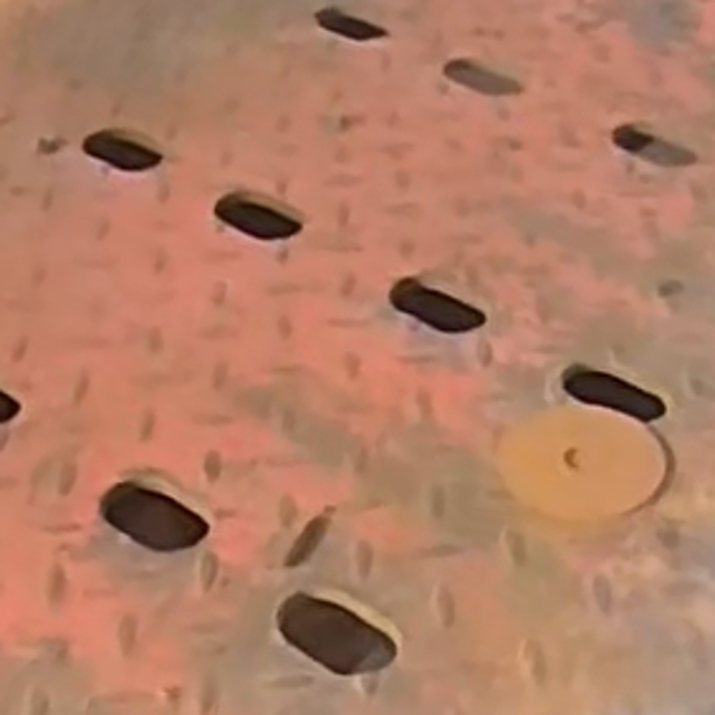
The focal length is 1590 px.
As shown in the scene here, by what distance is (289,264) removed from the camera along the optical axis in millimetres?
851

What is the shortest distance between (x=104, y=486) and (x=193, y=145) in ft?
0.93

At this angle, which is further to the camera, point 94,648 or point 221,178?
point 221,178

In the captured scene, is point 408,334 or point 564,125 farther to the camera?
point 564,125

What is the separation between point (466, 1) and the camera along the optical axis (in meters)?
1.07

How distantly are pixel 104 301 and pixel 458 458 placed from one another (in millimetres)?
220

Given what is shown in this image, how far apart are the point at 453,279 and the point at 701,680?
292 mm

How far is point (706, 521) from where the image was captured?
2.259ft

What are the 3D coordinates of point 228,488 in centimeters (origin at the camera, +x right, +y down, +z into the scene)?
(-5.8, 6.0, 71.9)

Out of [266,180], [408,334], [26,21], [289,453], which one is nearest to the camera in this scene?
[289,453]

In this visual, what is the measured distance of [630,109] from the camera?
948 millimetres

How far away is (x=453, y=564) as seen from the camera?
2.212 feet

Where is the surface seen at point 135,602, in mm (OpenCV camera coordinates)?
(-94, 104, 672)

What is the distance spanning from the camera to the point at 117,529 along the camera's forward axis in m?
0.70

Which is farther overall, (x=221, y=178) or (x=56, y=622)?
(x=221, y=178)

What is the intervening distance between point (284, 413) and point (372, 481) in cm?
6.8

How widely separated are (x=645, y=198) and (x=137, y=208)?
0.926 feet

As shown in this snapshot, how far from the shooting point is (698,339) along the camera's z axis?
78.8 centimetres

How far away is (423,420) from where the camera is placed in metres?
0.75

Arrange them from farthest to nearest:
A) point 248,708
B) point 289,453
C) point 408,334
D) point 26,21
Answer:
point 26,21, point 408,334, point 289,453, point 248,708

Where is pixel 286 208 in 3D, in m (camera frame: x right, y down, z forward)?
(-0.039, -0.082, 0.894)

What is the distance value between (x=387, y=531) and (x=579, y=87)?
0.39m

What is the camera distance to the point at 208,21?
41.87 inches
